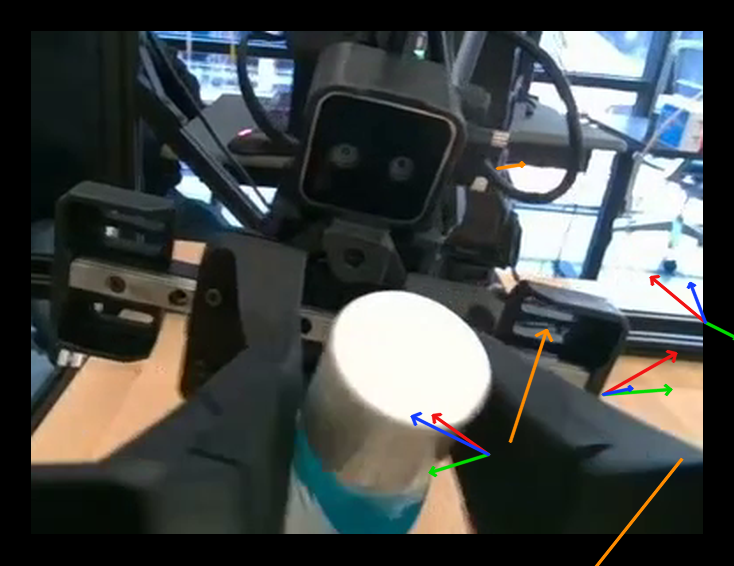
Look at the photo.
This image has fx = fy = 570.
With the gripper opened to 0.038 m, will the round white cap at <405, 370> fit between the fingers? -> yes
